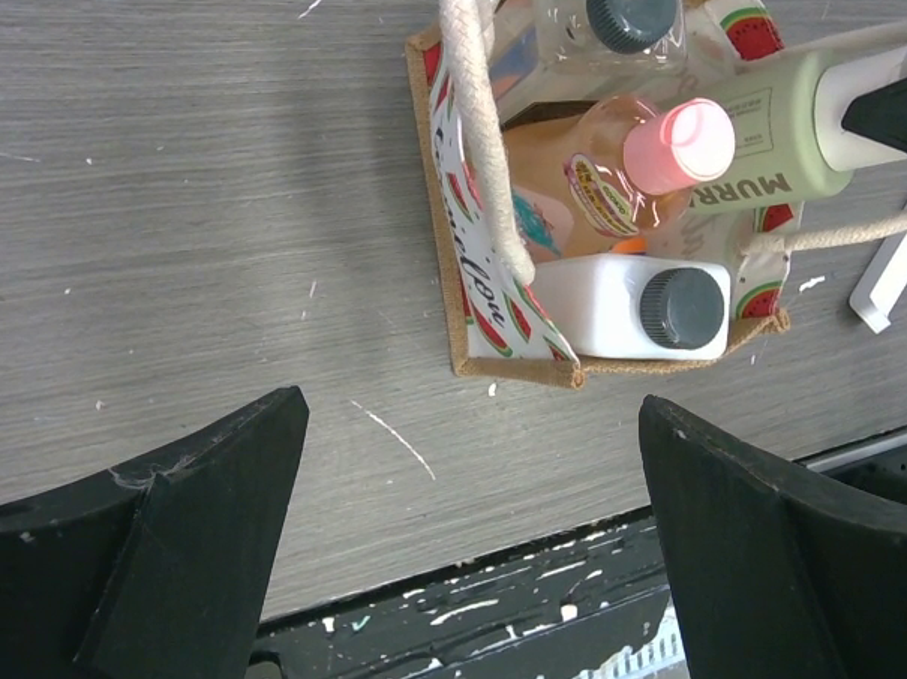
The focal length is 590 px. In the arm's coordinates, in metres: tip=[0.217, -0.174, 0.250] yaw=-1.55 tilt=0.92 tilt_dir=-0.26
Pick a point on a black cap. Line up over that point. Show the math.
Black cap: pixel (681, 303)
Where the gripper would land: (346, 359)
Error right in the picture ≈ 0.112 m
Error up in the picture ≈ 0.030 m
Picture right, in the arm's axes = (cos(yaw), sin(yaw)) = (cos(-1.55), sin(-1.55)) = (0.021, -1.000)
Picture up, in the arm's axes = (-sin(yaw), cos(yaw)) = (1.000, 0.021)
Move = error right * picture right + error up * picture up = 0.112 * (0.021, -1.000) + 0.030 * (1.000, 0.021) = (0.032, -0.111) m
Target = tip + move = (0.217, -0.174) + (0.032, -0.111) = (0.249, -0.285) m
Distance to move = sqrt(0.032^2 + (-0.111)^2) = 0.116 m
Lined up already (within 0.02 m)? 0.116 >= 0.02, so no
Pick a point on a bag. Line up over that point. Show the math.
Bag: pixel (504, 338)
Where the gripper would land: (346, 359)
Error right in the picture ≈ 0.072 m
Error up in the picture ≈ 0.014 m
Picture right, in the arm's axes = (cos(yaw), sin(yaw)) = (cos(-1.55), sin(-1.55)) = (0.021, -1.000)
Picture up, in the arm's axes = (-sin(yaw), cos(yaw)) = (1.000, 0.021)
Move = error right * picture right + error up * picture up = 0.072 * (0.021, -1.000) + 0.014 * (1.000, 0.021) = (0.016, -0.072) m
Target = tip + move = (0.217, -0.174) + (0.016, -0.072) = (0.233, -0.246) m
Distance to move = sqrt(0.016^2 + (-0.072)^2) = 0.074 m
Lined up already (within 0.02 m)? 0.074 >= 0.02, so no
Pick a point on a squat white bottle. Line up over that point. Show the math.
Squat white bottle: pixel (618, 305)
Where the gripper would land: (346, 359)
Error right in the picture ≈ 0.093 m
Error up in the picture ≈ 0.030 m
Picture right, in the arm's axes = (cos(yaw), sin(yaw)) = (cos(-1.55), sin(-1.55)) = (0.021, -1.000)
Picture up, in the arm's axes = (-sin(yaw), cos(yaw)) = (1.000, 0.021)
Move = error right * picture right + error up * picture up = 0.093 * (0.021, -1.000) + 0.030 * (1.000, 0.021) = (0.032, -0.092) m
Target = tip + move = (0.217, -0.174) + (0.032, -0.092) = (0.249, -0.266) m
Distance to move = sqrt(0.032^2 + (-0.092)^2) = 0.097 m
Lined up already (within 0.02 m)? 0.097 >= 0.02, so no
